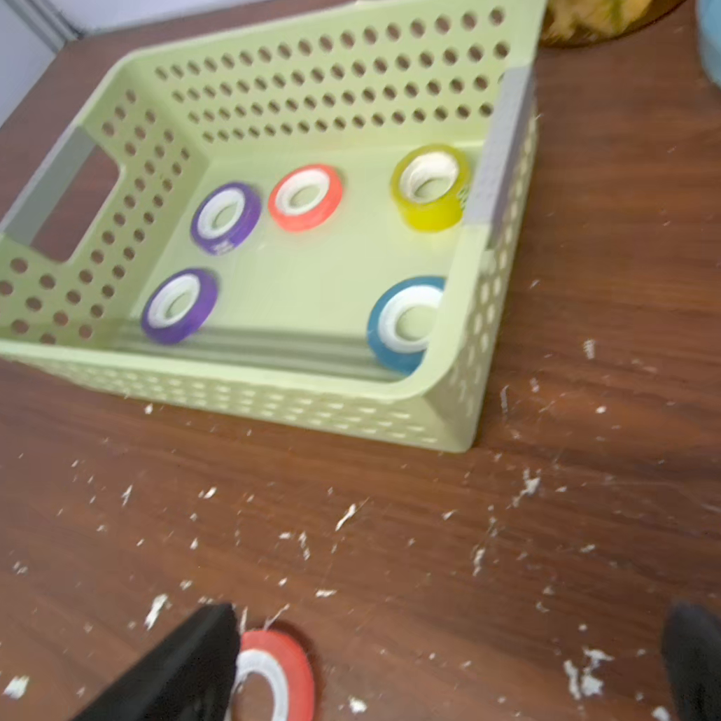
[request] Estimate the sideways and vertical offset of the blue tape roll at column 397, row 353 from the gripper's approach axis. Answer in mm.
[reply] 23 mm left and 20 mm down
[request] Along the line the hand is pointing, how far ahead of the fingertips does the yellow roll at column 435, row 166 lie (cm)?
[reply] 25.6 cm
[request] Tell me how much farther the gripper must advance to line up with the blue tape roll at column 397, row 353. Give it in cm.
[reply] 16.9 cm
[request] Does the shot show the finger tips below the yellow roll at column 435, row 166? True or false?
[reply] True
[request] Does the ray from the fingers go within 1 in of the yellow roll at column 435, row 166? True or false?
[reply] False
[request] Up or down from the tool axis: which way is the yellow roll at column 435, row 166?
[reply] Up
